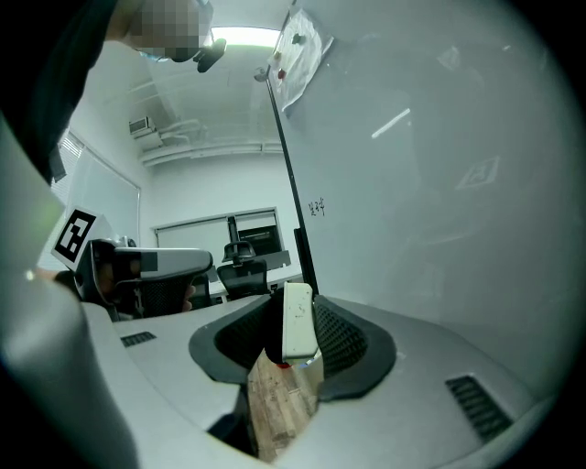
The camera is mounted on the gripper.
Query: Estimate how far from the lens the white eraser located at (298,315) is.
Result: 0.3 feet
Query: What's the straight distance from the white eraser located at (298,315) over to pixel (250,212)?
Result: 7.8 feet
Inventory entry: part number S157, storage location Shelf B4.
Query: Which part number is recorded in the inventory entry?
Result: S157
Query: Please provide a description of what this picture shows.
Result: A fisheye view of an office shows a gripper holding a pale rectangular block beside a large whiteboard with a small handwritten mark, with office chairs in the background and a person at the upper left.
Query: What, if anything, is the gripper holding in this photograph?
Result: A pale, rectangular block resembling an eraser
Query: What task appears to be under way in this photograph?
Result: Apparently wiping a whiteboard
